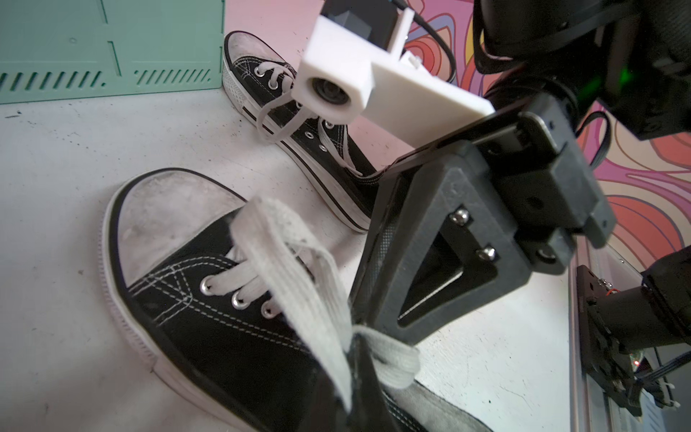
- How far away from the viewer does the point at (514, 335) sit? Round it. Tell me briefly.
- From the viewpoint of this photo, the point at (514, 335) is 25 cm away.
- How far is the point at (174, 107) away from the point at (198, 132)? Round it. Tell me briefly.
- The 3D distance between the point at (174, 107) and the point at (198, 132) comes to 3 cm.
- What's the distance between the point at (325, 222) and the point at (388, 14)? Round it. Tell me briefly.
- From the point at (325, 222) to the point at (388, 14) it is 15 cm.
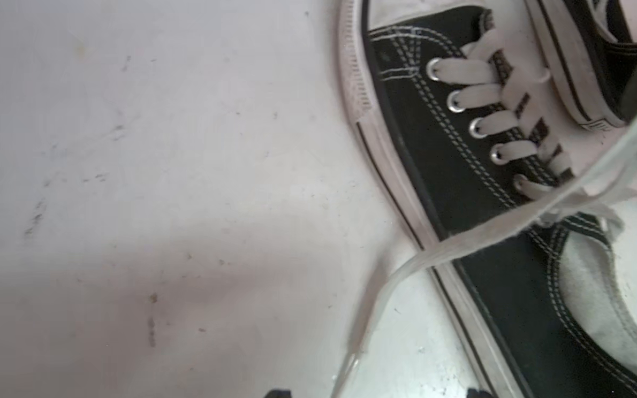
- How far away from the viewer does the point at (166, 344) sit? Round it. Tell me briefly.
- From the viewpoint of this photo, the point at (166, 344) is 14 cm away.
- How far is the point at (351, 109) away from the point at (444, 163)? Round it. Tell me briefly.
- The 3D distance between the point at (351, 109) and the point at (444, 163) comes to 5 cm.
- What's the distance between the point at (253, 345) and the point at (602, 289)? Round it. Tell me briefly.
- From the point at (253, 345) to the point at (602, 289) it is 15 cm.
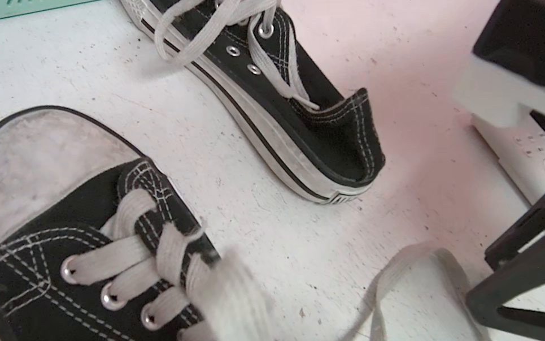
- How far away from the viewer does the point at (114, 291) sit? Round it. Tell me briefly.
- From the viewpoint of this photo, the point at (114, 291) is 13 cm away.
- How far is the point at (114, 291) away from the point at (41, 186)? Round it. Tell me briefly.
- The 3D distance between the point at (114, 291) and the point at (41, 186) comes to 5 cm.
- What's the distance between the point at (266, 56) and the point at (138, 120)? Round it. Tell me briefly.
- From the point at (266, 56) to the point at (138, 120) it is 9 cm.
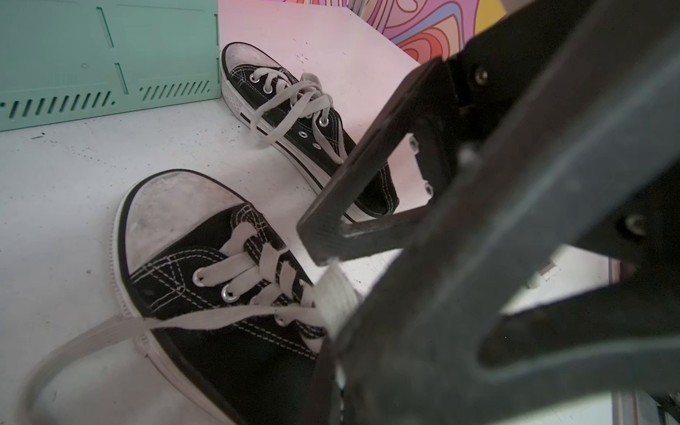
- How far away from the viewer does the point at (181, 301) sit? Round it. Tell me briefly.
- From the viewpoint of this photo, the point at (181, 301) is 13 cm away.
- How far is the point at (215, 307) away from the point at (291, 372)? Round it. Tell me briefly.
- The 3D distance between the point at (215, 307) and the point at (291, 372) comes to 5 cm.
- What's the distance between the point at (250, 207) and the point at (329, 32)? Round it. Tell me briefly.
- From the point at (250, 207) to the point at (329, 32) it is 46 cm.
